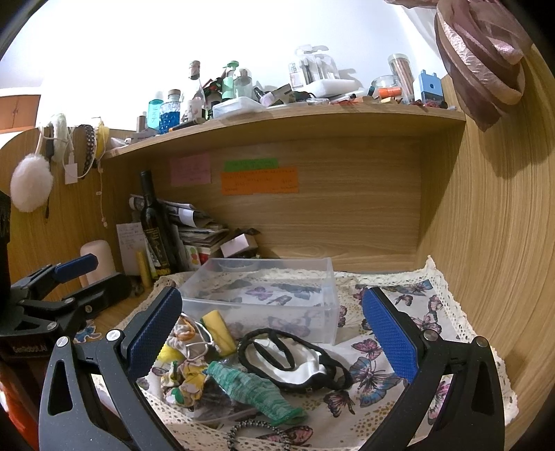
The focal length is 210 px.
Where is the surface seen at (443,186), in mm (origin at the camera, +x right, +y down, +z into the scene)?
(336, -86, 316)

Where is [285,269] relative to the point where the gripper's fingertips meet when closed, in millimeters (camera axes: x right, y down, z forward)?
(27, 45, 310)

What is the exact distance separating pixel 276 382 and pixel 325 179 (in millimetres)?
432

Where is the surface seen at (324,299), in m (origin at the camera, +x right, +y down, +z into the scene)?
(0.101, 0.135, 0.391)

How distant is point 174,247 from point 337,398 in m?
0.448

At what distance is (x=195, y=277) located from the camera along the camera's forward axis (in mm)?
380

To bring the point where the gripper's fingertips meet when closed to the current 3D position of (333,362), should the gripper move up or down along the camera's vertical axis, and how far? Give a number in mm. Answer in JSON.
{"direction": "down", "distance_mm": 116}

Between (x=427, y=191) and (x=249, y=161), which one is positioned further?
(x=249, y=161)

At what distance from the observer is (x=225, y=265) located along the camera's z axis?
0.463m

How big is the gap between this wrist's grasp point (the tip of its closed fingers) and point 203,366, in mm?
157

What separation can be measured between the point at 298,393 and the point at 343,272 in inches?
12.85

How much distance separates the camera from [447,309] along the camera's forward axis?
0.883ft

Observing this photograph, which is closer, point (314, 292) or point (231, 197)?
point (314, 292)

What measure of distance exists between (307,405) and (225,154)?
559 mm

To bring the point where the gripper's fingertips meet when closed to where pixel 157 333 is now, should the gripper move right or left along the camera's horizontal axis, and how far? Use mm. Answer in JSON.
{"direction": "left", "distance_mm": 50}

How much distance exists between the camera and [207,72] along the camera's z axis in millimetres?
487

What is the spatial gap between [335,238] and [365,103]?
0.344 m

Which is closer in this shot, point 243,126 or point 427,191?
point 243,126

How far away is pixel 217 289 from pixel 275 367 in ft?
0.887

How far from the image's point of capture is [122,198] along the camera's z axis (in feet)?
1.579

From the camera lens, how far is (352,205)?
1.608ft

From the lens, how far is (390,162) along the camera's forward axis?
0.435m

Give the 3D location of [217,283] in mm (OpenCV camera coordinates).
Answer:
(-127, 123, 475)

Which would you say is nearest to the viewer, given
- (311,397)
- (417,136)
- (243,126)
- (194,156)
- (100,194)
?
(311,397)

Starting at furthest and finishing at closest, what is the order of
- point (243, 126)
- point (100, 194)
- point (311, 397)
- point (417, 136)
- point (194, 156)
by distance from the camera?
point (194, 156) → point (100, 194) → point (417, 136) → point (243, 126) → point (311, 397)

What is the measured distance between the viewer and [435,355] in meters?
0.048

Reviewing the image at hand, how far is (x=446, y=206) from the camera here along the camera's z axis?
0.309m
